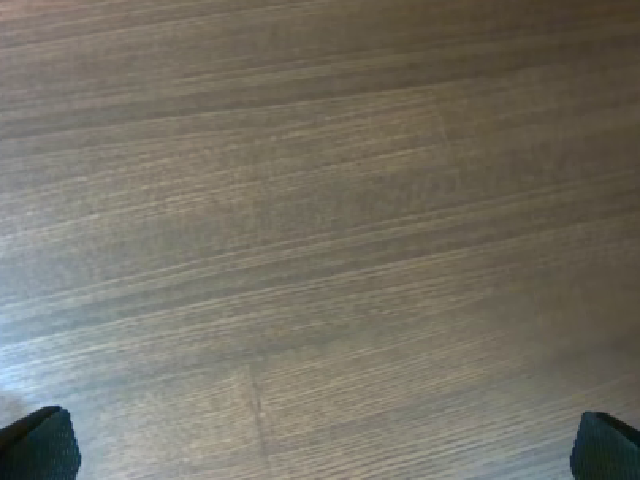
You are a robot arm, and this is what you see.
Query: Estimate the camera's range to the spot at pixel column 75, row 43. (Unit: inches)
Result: 13.9in
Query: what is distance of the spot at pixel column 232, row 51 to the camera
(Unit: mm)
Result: 359mm
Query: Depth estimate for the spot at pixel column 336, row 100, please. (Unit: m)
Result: 0.357m
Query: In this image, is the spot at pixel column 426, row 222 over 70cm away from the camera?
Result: no
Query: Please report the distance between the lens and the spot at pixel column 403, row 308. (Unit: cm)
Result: 33.1cm
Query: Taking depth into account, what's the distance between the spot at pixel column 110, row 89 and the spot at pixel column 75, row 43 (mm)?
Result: 42mm
